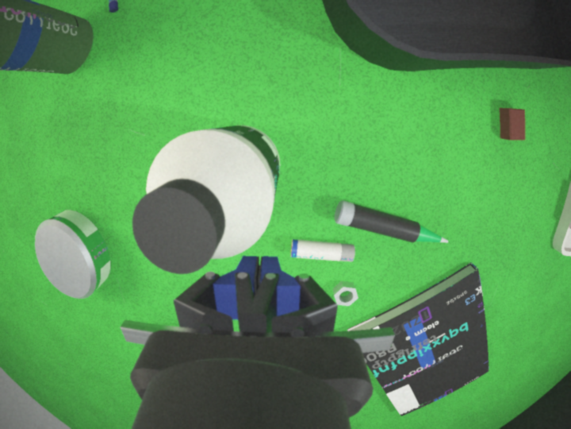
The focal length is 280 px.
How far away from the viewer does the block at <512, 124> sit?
0.170 m
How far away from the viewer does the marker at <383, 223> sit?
0.200 m
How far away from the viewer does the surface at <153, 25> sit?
0.166 m
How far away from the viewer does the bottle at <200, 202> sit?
0.080 m
